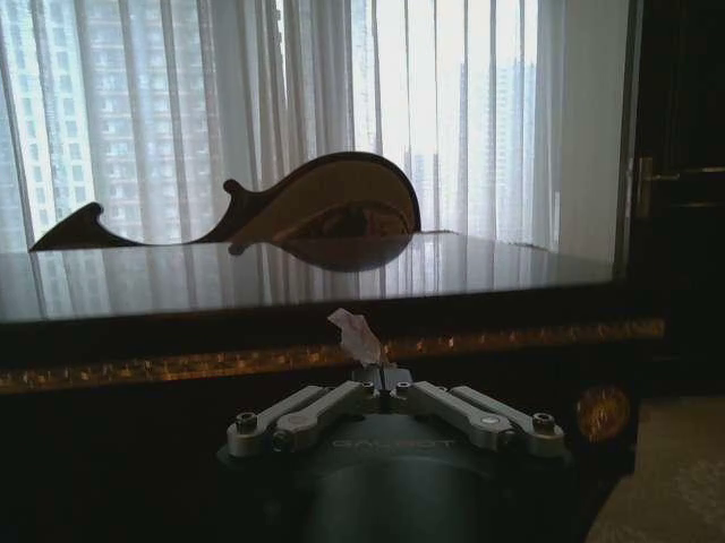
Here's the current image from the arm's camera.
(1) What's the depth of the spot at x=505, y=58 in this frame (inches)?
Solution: About 100.9in.
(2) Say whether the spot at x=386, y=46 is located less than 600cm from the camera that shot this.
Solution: Yes.
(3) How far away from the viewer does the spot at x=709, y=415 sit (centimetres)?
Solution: Approximately 168.3cm.
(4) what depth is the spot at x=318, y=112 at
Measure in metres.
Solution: Depth: 2.434m.
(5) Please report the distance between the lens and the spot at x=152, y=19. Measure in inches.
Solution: Its depth is about 86.8in.
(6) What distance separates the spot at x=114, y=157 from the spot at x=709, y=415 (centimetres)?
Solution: I'd say 289.4cm.
